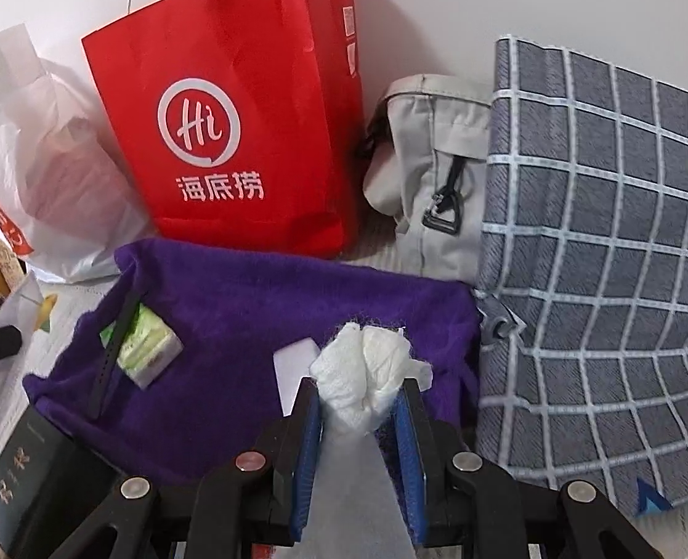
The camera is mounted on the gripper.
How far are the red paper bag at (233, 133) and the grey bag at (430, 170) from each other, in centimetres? around 16.5 centimetres
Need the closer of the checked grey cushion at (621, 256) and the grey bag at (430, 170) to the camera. the checked grey cushion
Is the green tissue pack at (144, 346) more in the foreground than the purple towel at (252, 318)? yes
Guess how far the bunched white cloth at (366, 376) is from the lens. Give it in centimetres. around 11.4 centimetres
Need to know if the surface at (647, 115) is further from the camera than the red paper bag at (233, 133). no
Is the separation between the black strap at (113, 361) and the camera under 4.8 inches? no
